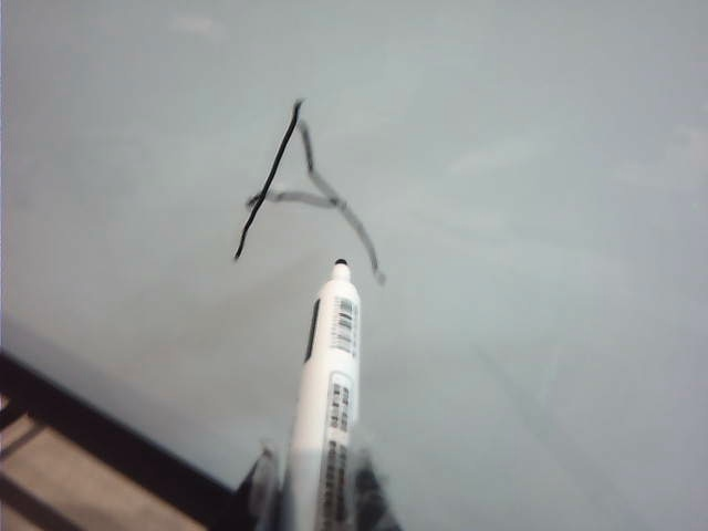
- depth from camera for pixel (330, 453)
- The depth is 9.6 cm.
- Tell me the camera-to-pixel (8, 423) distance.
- It's roughly 49.8 cm from the lens.
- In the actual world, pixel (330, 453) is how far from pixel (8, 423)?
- Looks like 54.1 cm.
